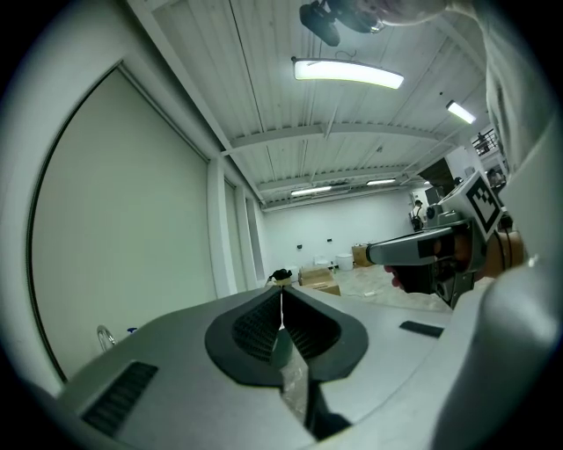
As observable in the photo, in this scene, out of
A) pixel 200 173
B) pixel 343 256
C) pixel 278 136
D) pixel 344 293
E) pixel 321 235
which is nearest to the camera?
pixel 200 173

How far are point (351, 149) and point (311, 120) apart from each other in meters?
1.36

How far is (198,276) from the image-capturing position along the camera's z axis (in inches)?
45.18

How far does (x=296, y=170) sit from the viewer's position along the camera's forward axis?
3.10 meters

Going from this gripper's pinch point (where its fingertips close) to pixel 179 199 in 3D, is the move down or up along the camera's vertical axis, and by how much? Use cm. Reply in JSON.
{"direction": "up", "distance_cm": 28.2}

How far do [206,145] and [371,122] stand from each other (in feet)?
8.62

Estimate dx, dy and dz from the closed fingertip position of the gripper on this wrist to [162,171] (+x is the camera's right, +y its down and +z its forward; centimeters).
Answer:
(-98.9, -48.0, 72.3)

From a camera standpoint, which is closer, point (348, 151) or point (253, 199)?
point (348, 151)

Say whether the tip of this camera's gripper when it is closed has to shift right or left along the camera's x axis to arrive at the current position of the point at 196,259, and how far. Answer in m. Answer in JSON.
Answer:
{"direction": "left", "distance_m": 0.859}

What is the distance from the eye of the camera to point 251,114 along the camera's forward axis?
141.4cm

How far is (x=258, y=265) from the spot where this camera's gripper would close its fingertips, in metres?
3.36

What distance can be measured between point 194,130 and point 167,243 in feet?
3.89

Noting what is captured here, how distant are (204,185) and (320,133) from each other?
5.934 feet

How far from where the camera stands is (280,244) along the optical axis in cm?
486.6

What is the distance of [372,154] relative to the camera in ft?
8.83

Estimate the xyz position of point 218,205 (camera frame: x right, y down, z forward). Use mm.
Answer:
(-783, -228, 1556)

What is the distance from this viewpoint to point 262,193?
397.0cm

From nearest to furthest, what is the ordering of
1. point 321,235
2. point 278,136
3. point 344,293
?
point 278,136, point 344,293, point 321,235

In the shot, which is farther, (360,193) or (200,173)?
(360,193)

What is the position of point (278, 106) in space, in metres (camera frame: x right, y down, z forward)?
(-0.038, -1.498, 1.373)

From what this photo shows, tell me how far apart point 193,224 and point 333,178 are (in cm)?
348.4

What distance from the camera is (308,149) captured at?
2.36 m

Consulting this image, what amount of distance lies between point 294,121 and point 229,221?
1.89 meters

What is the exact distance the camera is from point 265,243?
427.5 centimetres

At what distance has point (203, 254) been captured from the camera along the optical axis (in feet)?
4.33

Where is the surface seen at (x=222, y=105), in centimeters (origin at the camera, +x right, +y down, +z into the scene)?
(-69.6, -138.6, 117.4)

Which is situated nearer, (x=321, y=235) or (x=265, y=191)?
(x=265, y=191)
